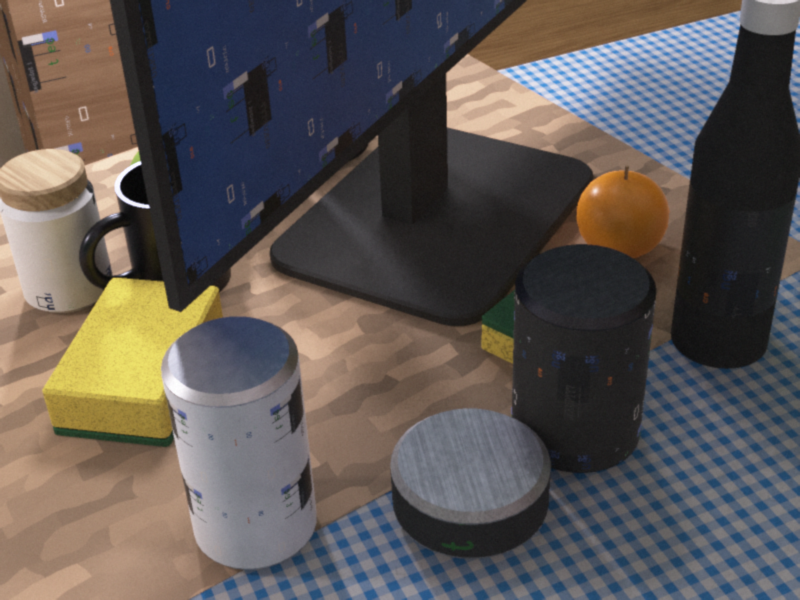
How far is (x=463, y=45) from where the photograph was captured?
837 mm

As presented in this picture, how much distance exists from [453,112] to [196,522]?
0.498 m

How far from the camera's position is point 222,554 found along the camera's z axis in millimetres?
626

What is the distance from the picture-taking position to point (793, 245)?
847 millimetres

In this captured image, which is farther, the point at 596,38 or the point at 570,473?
the point at 596,38

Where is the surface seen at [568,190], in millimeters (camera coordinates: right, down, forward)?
(124, -81, 895)

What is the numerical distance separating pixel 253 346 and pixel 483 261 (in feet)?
0.908

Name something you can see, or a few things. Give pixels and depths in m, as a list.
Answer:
- sponge [123, 365]: 0.713 m
- jar [51, 228]: 0.768 m

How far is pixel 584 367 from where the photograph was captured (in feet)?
2.062

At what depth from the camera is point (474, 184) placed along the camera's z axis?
90.6 centimetres

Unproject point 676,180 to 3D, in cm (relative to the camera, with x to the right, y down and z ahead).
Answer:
(20.9, -9.0, 91.9)

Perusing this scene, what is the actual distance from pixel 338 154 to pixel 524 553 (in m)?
0.257

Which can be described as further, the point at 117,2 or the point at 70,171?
the point at 70,171

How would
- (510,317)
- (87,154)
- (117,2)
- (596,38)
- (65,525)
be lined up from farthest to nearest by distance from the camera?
1. (596,38)
2. (87,154)
3. (510,317)
4. (65,525)
5. (117,2)

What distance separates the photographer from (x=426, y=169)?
0.862 meters

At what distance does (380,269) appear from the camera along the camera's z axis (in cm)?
82.5

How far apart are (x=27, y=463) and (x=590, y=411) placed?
323 millimetres

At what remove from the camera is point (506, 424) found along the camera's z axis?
2.176 feet
